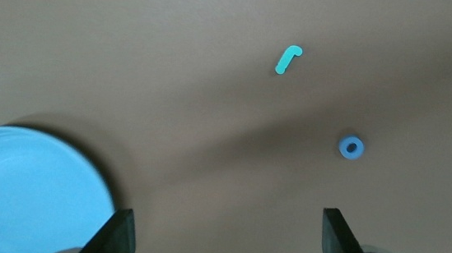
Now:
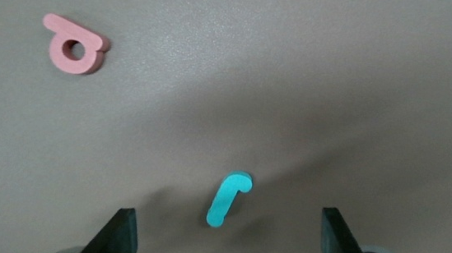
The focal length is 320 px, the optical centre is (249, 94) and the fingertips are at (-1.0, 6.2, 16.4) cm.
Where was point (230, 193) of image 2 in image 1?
[289, 55]
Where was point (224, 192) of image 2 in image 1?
[286, 54]
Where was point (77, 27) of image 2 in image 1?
out of view
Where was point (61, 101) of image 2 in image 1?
out of view
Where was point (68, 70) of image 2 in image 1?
out of view
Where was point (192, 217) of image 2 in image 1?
[267, 68]
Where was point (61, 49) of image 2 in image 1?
out of view
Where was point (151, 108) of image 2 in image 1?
[249, 5]
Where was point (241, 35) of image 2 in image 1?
out of view
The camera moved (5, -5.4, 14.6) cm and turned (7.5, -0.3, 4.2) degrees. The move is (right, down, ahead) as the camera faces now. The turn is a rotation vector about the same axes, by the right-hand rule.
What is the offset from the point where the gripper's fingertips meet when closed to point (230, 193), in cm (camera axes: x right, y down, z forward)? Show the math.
In image 1: (289, 55)
Lens distortion: small
With the camera's turn undone = (289, 55) rotated by (-7.5, 0.3, -4.2) degrees = (289, 94)
Parallax in y = 94 − 193 = -99 px
Pixels from centre = 94 − 94 = 0 px
Depth = (focal length × move down − pixels from centre × move ahead) ÷ parallax = (320 × (-5.4) − 0 × 14.6) ÷ (-99) = (-1728 − 0) ÷ (-99) = -1728 ÷ (-99) = 17.5 cm
Right of the camera = (x − centre x) × depth ÷ focal length = (230 − 249) × 17.5 ÷ 320 = -1.0 cm
Down from the camera = (y − centre y) × depth ÷ focal length = (193 − 94) × 17.5 ÷ 320 = 5.4 cm
Offset = (right, down, depth) − fingertips = (-1.0, 5.4, 17.5) − (-1.0, 6.2, 16.4) = (0.0, -0.8, 1.1) cm
Between the fingers? maybe
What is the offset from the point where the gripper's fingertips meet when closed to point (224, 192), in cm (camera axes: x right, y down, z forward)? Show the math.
In image 1: (286, 54)
Lens distortion: small
With the camera's turn undone = (286, 54) rotated by (-7.5, 0.3, -4.2) degrees = (286, 93)
Parallax in y = 93 − 192 = -99 px
Pixels from centre = 93 − 94 = -1 px
Depth = (focal length × move down − pixels from centre × move ahead) ÷ parallax = (320 × (-5.4) − (-1) × 14.6) ÷ (-99) = (-1728 − (-14.6)) ÷ (-99) = -1713.4 ÷ (-99) = 17.3 cm
Right of the camera = (x − centre x) × depth ÷ focal length = (224 − 249) × 17.3 ÷ 320 = -1.4 cm
Down from the camera = (y − centre y) × depth ÷ focal length = (192 − 94) × 17.3 ÷ 320 = 5.3 cm
Offset = (right, down, depth) − fingertips = (-1.4, 5.3, 17.3) − (-1.0, 6.2, 16.4) = (-0.4, -0.9, 0.9) cm
Between the fingers? maybe
